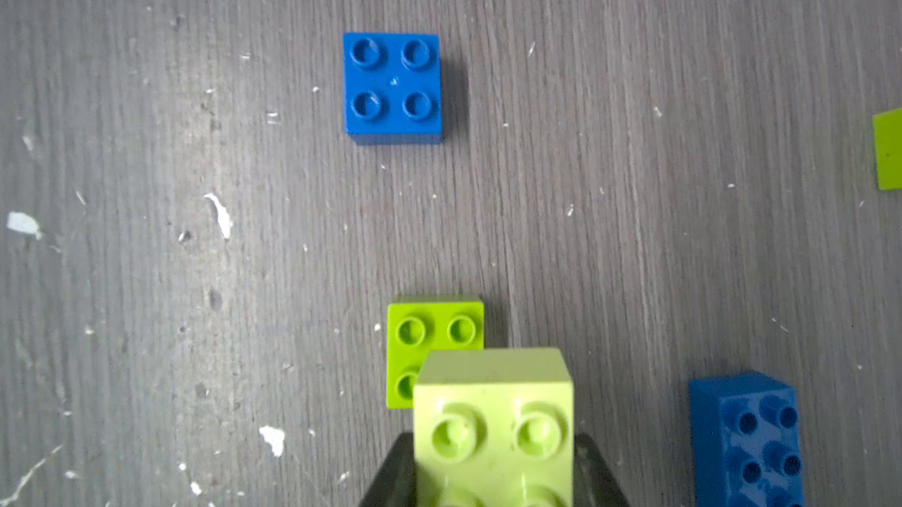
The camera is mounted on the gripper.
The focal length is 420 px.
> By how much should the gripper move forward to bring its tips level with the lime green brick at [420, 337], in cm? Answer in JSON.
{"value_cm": 4.3}
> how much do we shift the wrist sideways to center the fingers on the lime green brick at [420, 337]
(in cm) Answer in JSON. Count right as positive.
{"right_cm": -3.0}
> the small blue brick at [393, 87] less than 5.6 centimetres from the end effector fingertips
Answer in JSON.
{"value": false}
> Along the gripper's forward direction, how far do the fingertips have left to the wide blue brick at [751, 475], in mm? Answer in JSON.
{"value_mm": 34}
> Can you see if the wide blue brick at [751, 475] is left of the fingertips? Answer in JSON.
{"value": false}
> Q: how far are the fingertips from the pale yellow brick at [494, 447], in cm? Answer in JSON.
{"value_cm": 1.6}
